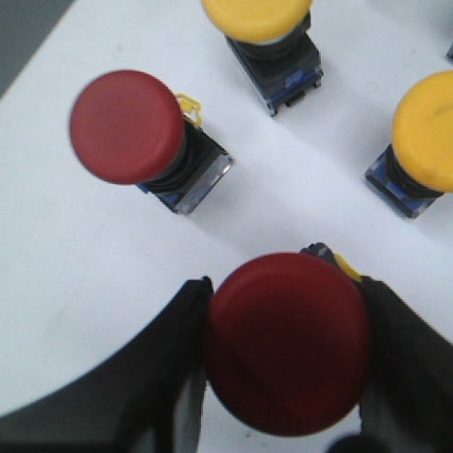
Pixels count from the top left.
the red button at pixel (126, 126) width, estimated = 4 centimetres
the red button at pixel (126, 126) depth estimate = 15 centimetres
